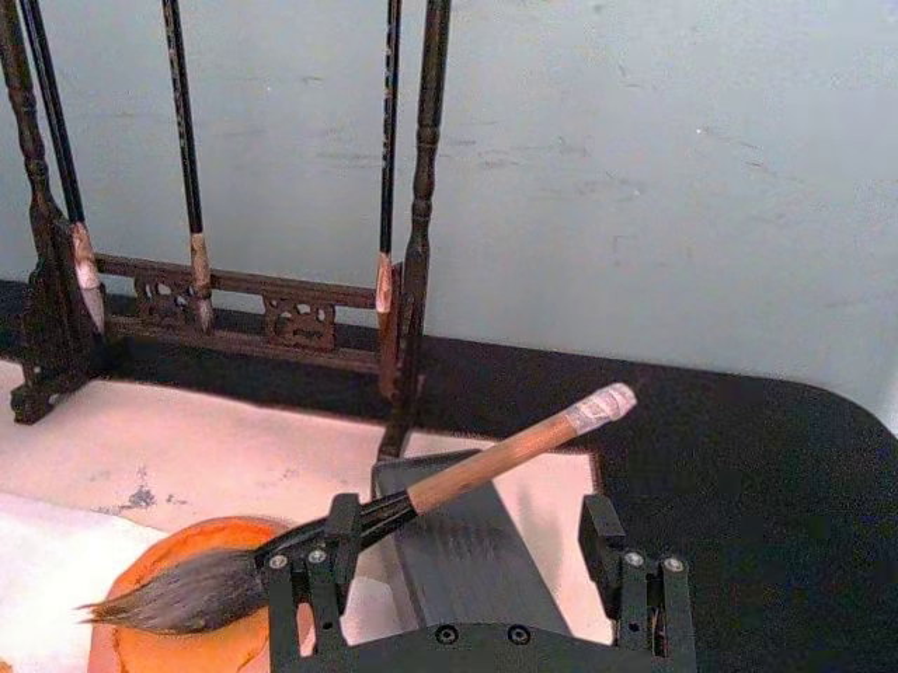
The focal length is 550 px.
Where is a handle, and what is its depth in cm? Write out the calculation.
Pixel: (609, 403)
Edge pixels: (411, 502), (631, 393)
Apparent size = sqrt((631 - 411)**2 + (502 - 393)**2) = 246 px
Real size ~ 11.4 cm
Distance from the camera = focal length * real size / apparent size = 550 * 11.4 / 246 = 25.5 cm
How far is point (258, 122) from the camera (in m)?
0.47
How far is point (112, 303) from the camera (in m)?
0.56
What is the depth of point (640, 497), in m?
0.36
